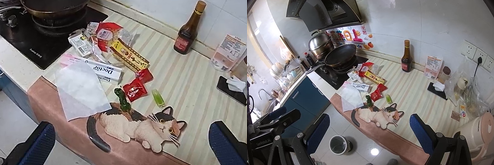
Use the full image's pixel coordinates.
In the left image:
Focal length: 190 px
Would you mind estimating how wide the white paper bag at (81, 94) is? Tell me briefly.
Probably around 141 mm.

